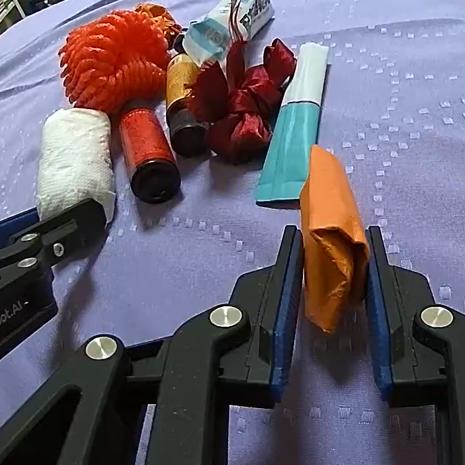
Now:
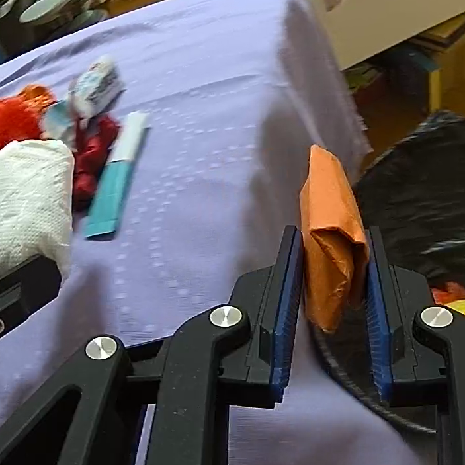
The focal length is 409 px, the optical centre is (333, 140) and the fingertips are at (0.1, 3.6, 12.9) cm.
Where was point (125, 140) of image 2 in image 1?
[307, 76]
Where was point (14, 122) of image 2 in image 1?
[133, 42]
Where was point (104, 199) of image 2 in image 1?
[282, 151]
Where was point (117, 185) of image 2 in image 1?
[304, 133]
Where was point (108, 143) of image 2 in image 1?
[280, 78]
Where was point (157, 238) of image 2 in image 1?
[381, 211]
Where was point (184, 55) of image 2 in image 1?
out of view
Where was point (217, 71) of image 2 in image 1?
[404, 10]
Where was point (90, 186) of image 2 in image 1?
[261, 131]
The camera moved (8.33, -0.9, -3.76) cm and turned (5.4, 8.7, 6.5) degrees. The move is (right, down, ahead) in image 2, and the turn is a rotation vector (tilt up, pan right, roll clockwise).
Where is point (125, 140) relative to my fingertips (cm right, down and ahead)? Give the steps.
In image 1: (307, 76)
Lens distortion: too large to triangulate
Estimated depth ≈ 23.0 cm
Right of the camera ≈ -12.9 cm
Down from the camera ≈ 0.0 cm
From the fingertips = (right, down, depth) - fingertips = (-12.9, 0.0, 23.0) - (0.1, 3.6, 12.9) = (-13.0, -3.6, 10.1) cm
Between the fingers? no
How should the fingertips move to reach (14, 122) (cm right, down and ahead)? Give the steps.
In image 1: (133, 42)
Lens distortion: too large to triangulate
Estimated depth ≈ 22.8 cm
Right of the camera ≈ -23.1 cm
Down from the camera ≈ -1.2 cm
From the fingertips = (right, down, depth) - fingertips = (-23.1, -1.2, 22.8) - (0.1, 3.6, 12.9) = (-23.2, -4.8, 9.9) cm
Between the fingers? no
